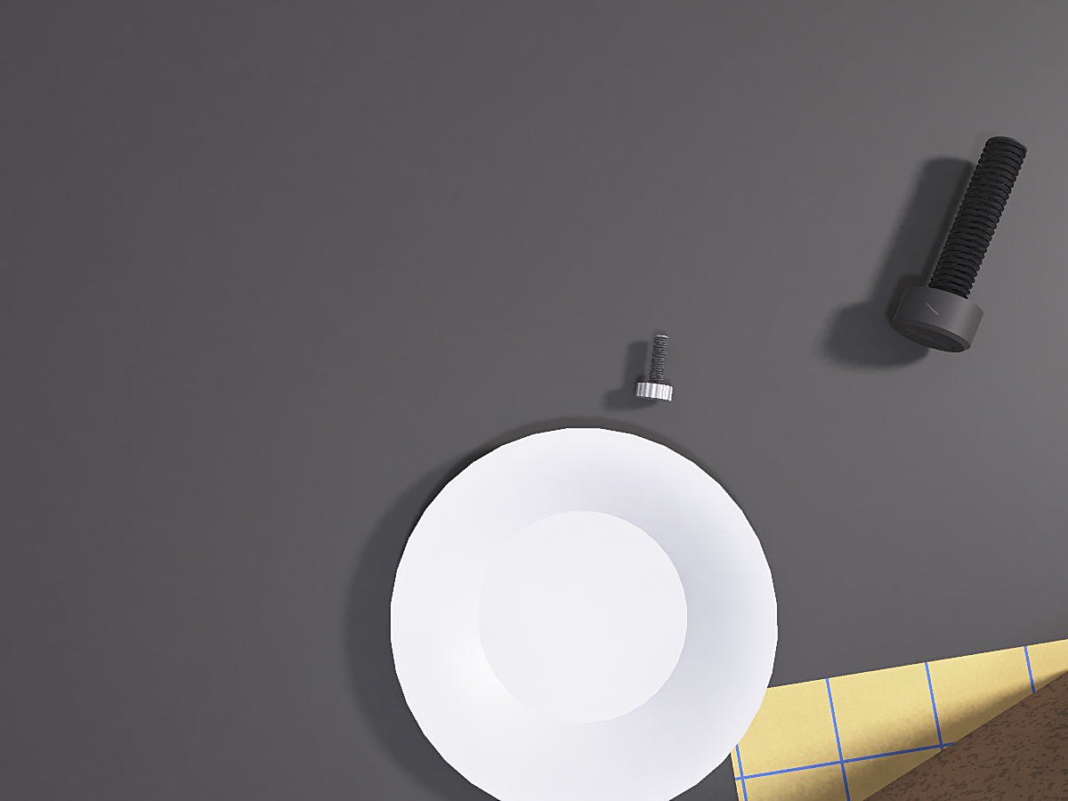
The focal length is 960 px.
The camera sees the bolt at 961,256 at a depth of 14.7 in.
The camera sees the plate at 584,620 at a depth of 15.1 in.
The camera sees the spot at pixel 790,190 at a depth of 15.6 in.
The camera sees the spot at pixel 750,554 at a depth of 14.6 in.
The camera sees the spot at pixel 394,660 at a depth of 14.6 in.
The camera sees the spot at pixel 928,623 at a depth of 15.2 in.
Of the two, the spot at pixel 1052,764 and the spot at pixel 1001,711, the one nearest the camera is the spot at pixel 1052,764.
